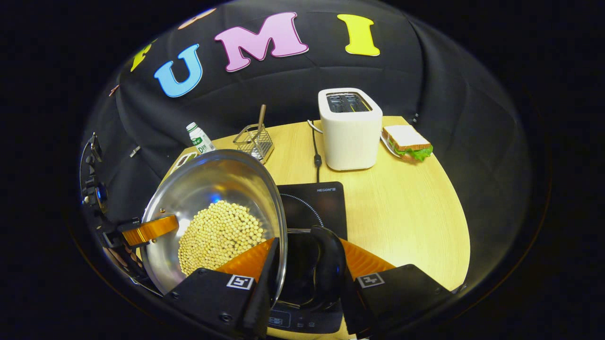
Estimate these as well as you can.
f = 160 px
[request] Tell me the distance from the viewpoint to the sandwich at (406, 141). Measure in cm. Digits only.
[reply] 30.2
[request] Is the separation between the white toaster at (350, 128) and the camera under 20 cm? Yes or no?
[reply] no
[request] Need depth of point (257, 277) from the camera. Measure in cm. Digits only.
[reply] 6.6
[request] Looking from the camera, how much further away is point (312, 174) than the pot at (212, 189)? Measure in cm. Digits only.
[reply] 16.9
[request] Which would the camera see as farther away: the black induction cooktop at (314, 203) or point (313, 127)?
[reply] point (313, 127)
